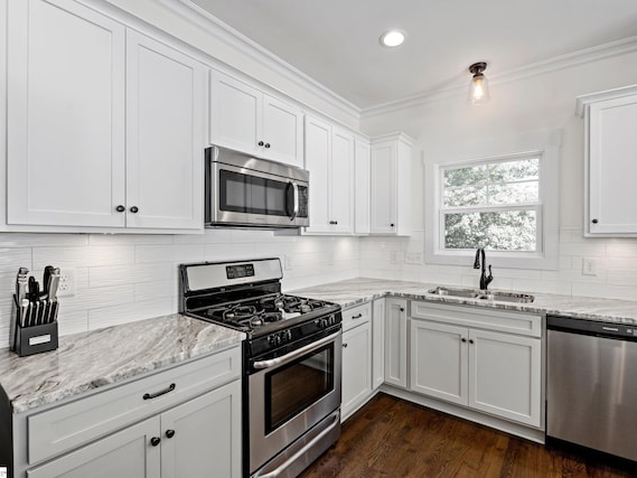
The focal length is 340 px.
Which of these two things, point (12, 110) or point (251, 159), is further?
point (251, 159)

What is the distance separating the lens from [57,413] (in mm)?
1092

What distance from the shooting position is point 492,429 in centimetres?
242

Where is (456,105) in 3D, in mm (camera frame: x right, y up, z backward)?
(1280, 1235, -3085)

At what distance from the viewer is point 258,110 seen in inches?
84.4

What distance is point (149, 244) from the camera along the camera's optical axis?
196 centimetres

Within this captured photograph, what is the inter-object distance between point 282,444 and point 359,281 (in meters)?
1.83

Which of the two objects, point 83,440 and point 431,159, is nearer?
point 83,440

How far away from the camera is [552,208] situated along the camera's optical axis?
2618mm

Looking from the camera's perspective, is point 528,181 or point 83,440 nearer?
point 83,440

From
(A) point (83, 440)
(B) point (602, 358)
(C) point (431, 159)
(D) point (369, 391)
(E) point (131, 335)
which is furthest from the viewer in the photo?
(C) point (431, 159)

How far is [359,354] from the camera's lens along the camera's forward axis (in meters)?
2.58

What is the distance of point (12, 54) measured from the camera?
1.25m

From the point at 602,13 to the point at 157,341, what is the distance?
3.14m

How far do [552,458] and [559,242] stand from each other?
1519 mm

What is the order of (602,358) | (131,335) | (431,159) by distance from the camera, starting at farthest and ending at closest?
(431,159) → (602,358) → (131,335)

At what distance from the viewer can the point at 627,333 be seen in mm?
1867

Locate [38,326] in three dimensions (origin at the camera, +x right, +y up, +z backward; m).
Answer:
(-1.11, -0.35, -1.39)

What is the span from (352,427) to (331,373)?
1.99ft

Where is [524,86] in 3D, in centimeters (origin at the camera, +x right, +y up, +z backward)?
(171, 126, -274)

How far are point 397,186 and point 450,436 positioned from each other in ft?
6.76

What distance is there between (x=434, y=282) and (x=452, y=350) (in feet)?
2.65

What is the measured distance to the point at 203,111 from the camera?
1852 mm
